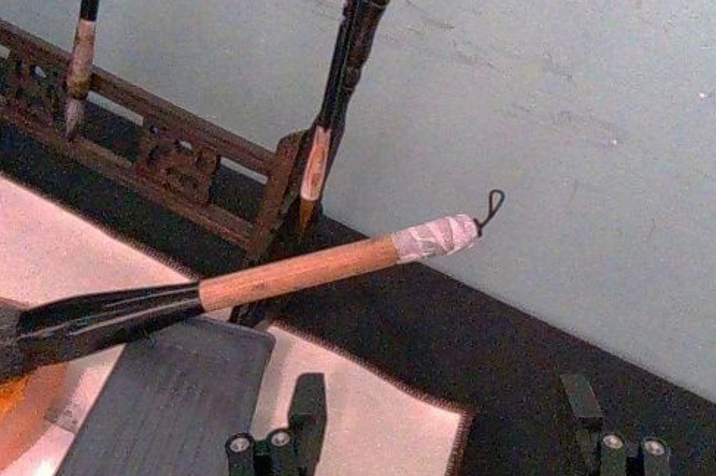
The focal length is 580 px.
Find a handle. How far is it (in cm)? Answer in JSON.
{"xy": [443, 237], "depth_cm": 23.2}
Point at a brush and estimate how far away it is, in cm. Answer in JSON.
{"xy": [84, 46], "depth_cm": 29.9}
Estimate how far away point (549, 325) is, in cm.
46.0
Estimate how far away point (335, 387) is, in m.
0.325
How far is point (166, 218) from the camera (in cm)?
39.8
